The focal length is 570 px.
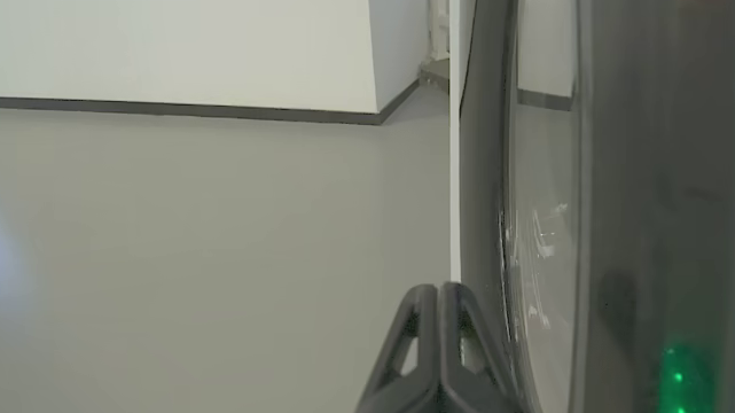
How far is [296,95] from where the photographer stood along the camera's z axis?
5.564ft

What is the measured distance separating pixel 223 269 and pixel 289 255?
4.79 inches

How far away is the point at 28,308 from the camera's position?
99.0 cm

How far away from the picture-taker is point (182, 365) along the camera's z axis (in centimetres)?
84.1

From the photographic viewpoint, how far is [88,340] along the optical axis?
2.968 feet

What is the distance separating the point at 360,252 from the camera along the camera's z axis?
1.091 m

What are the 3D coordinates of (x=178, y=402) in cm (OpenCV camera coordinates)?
(-25.0, 25.9, 77.4)

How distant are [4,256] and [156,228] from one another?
278 millimetres

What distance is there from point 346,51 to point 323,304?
0.896 meters

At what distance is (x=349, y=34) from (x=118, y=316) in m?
0.957

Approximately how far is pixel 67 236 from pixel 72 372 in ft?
1.414

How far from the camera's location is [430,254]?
1.070 metres

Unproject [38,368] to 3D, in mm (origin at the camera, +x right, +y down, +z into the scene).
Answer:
(-475, 235, 856)

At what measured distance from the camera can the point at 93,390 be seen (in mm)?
807

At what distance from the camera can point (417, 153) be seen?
4.969 feet

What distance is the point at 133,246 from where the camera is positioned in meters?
1.152

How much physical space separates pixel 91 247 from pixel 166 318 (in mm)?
327

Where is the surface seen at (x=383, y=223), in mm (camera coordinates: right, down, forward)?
(34, 34, 1188)
